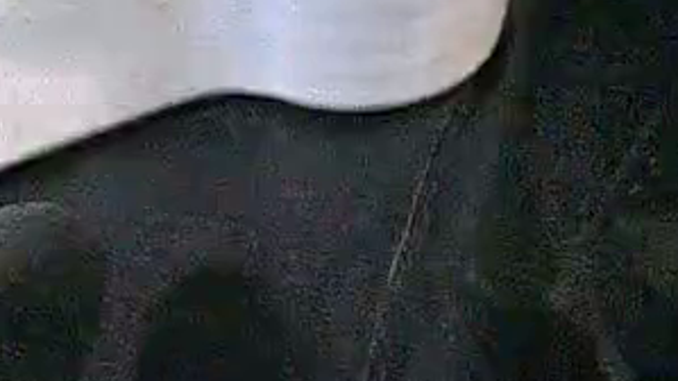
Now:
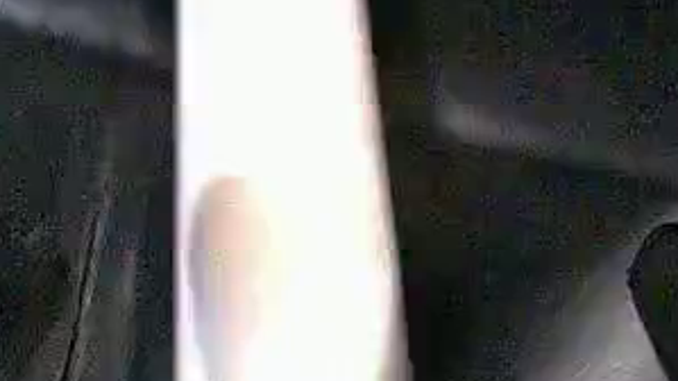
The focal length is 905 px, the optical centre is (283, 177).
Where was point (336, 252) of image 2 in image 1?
out of view
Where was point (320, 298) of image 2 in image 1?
out of view
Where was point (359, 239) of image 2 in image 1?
out of view
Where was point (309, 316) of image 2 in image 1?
out of view
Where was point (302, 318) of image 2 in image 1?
out of view
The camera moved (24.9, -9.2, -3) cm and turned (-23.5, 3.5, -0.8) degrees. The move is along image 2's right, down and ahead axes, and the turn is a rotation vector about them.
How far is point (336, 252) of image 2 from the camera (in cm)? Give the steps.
Match in image 1: out of view, so can't triangulate
Depth ≈ 12.4 cm
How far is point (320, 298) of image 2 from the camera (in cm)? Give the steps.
Match in image 1: out of view, so can't triangulate
Depth ≈ 12.1 cm
